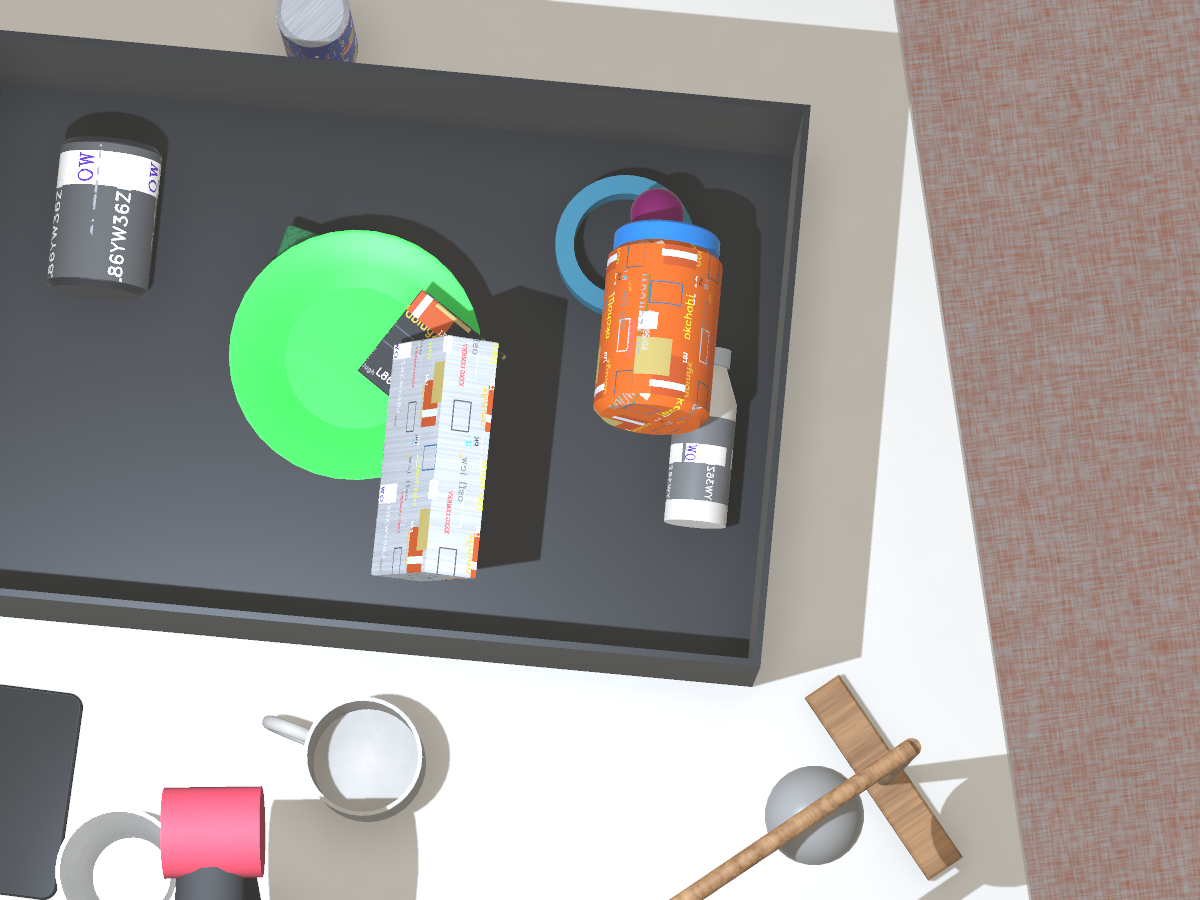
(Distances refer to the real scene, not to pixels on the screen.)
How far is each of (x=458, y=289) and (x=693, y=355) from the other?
0.618ft

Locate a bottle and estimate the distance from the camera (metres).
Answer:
(704, 459), 3.467 metres

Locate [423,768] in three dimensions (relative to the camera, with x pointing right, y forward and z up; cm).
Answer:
(-12.7, 344.5, -23.0)

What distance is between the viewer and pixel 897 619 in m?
3.500

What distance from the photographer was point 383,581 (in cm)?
350.0

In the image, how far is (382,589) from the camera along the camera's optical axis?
137.76 inches

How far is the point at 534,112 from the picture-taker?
3.470m

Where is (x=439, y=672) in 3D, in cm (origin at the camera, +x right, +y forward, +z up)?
(-11.7, 349.4, -16.3)

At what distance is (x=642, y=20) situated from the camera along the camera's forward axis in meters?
3.559

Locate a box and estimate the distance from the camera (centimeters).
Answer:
(435, 459), 333.1 centimeters

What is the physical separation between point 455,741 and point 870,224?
0.490 meters

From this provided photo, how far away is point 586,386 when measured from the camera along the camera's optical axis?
11.546 ft

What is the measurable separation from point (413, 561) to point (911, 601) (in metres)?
0.394

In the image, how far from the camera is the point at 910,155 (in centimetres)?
354.6

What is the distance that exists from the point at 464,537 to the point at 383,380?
168 millimetres

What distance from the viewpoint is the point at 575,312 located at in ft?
11.570
